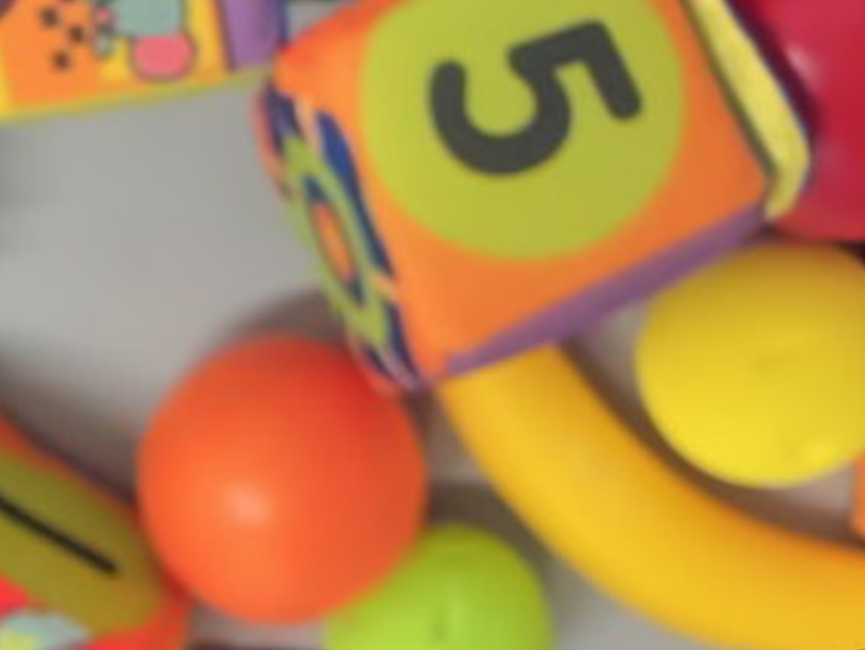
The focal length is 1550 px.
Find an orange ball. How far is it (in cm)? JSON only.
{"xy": [283, 476], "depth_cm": 36.0}
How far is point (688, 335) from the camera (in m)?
0.369
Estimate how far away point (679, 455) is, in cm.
41.9
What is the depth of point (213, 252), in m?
0.408
